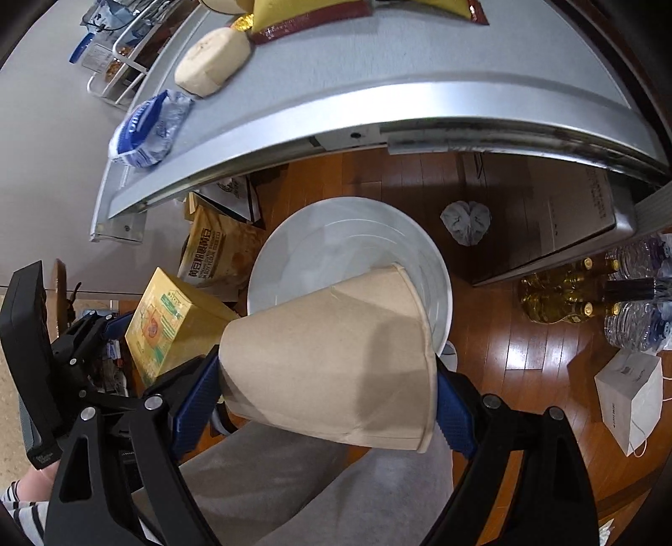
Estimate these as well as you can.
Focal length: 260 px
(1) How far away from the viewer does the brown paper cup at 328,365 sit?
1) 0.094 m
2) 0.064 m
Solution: 1)
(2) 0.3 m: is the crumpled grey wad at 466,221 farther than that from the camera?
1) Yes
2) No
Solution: 1)
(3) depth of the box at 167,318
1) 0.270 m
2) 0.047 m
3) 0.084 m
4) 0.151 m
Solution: 4)
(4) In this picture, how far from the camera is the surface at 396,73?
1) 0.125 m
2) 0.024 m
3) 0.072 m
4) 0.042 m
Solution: 3)
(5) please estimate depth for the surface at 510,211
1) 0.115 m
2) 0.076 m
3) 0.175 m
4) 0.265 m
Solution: 4)
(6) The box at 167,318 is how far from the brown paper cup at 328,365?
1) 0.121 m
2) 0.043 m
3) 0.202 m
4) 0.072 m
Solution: 1)
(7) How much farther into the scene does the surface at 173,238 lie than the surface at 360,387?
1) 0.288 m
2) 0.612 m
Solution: 2)
